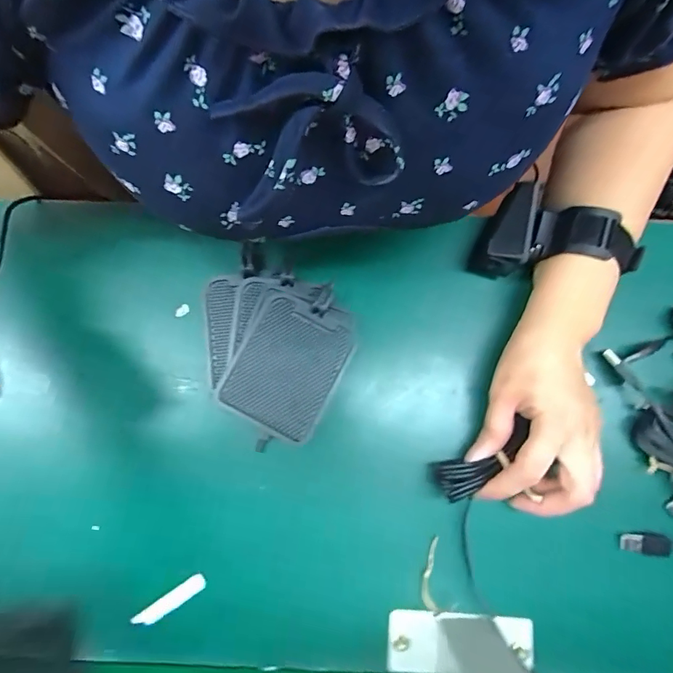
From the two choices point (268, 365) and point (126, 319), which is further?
point (126, 319)

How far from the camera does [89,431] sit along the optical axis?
13.53 inches

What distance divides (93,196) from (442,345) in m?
0.35

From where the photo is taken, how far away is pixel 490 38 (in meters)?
0.17

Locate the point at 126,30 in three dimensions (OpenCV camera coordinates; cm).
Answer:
(-8.2, -12.0, 16.6)

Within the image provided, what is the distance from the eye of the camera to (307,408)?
314mm

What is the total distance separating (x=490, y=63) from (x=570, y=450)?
228 millimetres

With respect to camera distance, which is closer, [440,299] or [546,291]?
[546,291]

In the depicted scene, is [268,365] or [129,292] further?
[129,292]

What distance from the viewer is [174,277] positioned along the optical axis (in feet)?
1.18

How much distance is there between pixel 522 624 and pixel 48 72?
1.414ft

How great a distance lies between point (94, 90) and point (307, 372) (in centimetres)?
21.0

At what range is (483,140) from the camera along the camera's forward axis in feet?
0.66

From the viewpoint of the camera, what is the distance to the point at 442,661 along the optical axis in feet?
0.92

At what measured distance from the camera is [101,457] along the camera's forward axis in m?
0.34

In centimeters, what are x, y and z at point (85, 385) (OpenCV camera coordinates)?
(-20.6, 4.0, 34.6)

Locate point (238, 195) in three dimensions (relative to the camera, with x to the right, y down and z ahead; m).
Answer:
(-0.050, -0.071, 0.213)

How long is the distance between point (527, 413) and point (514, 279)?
11.4cm

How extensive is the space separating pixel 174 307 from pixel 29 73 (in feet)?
0.64

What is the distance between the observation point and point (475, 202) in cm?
23.1

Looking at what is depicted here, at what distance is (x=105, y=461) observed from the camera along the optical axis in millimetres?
345
